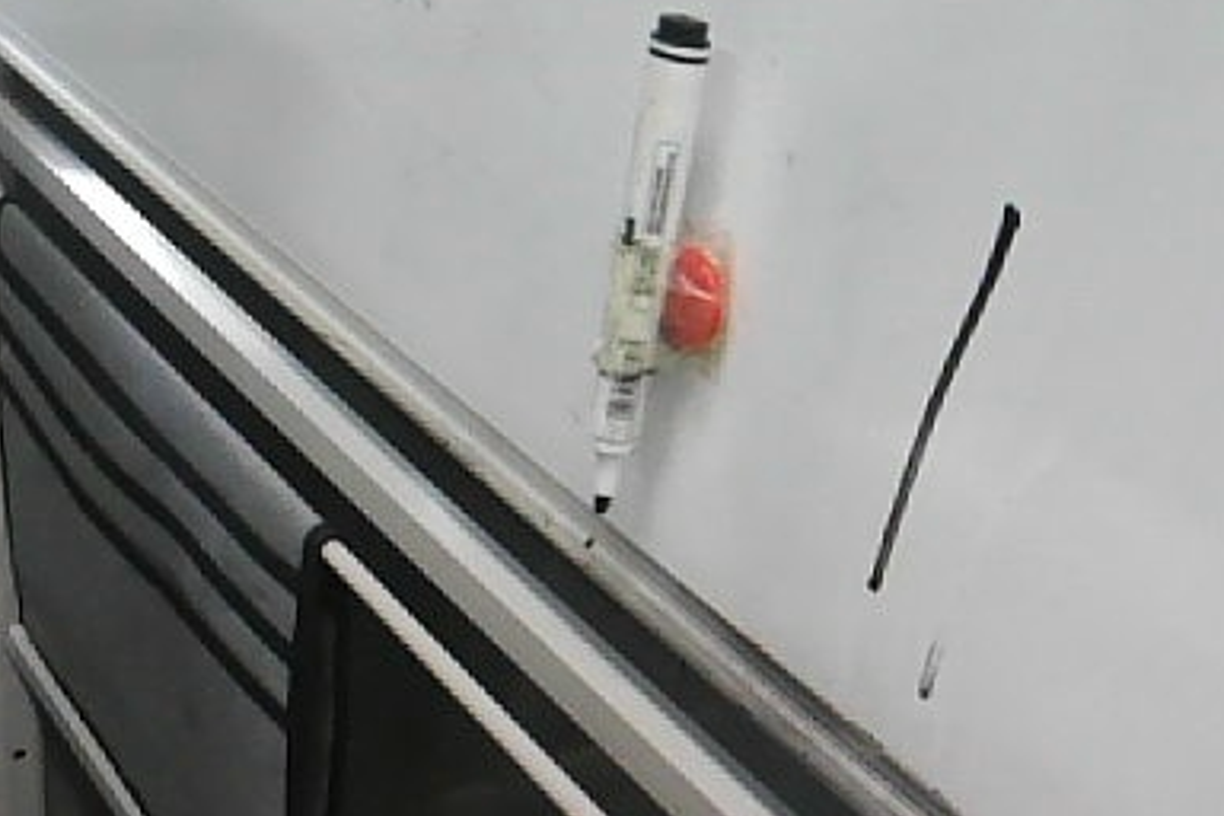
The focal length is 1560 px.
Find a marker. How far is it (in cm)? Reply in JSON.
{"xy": [661, 157], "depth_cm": 39.1}
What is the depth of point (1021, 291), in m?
0.34
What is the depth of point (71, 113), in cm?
75.3
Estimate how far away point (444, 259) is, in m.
0.52
